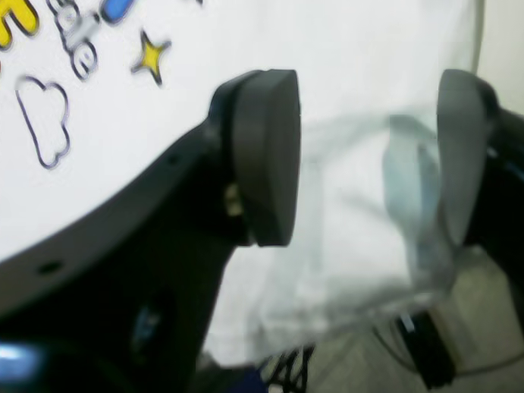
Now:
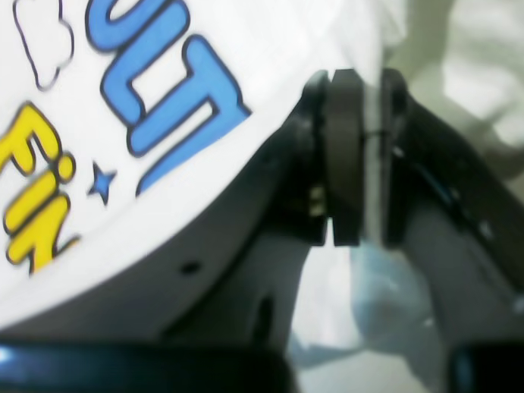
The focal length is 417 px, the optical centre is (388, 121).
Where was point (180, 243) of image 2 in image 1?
on the gripper
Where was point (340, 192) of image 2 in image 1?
on the gripper
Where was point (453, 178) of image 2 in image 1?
on the gripper
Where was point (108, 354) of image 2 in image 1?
on the gripper
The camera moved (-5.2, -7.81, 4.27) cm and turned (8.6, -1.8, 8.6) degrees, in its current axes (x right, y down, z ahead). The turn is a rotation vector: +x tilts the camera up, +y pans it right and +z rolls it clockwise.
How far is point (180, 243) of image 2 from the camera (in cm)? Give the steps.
Match in image 1: it moves with the camera, so can't triangulate
Depth: about 6.3 cm
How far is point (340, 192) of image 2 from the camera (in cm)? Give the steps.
Match in image 1: it moves with the camera, so can't triangulate
Depth: about 9.5 cm
